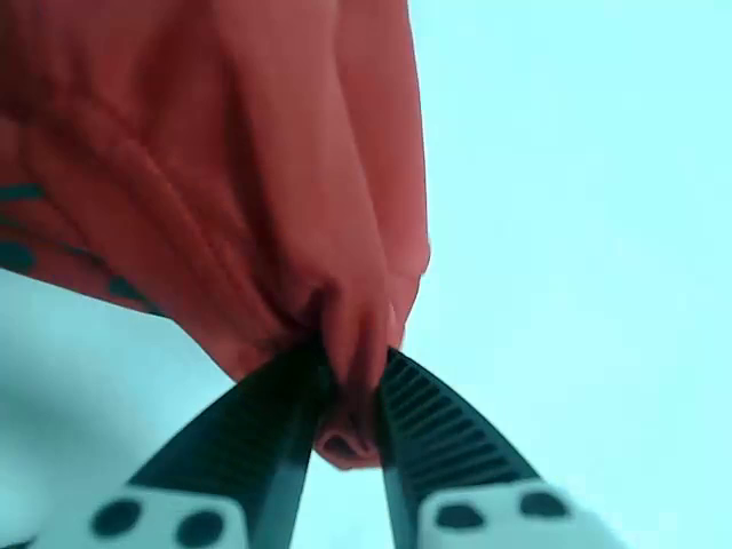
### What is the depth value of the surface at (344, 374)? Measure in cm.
13.2 cm

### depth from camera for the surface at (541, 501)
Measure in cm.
7.6 cm

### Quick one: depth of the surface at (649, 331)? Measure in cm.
21.0 cm

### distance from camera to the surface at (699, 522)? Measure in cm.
23.8 cm

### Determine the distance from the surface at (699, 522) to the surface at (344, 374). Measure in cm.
21.0 cm

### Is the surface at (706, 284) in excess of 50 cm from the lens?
No

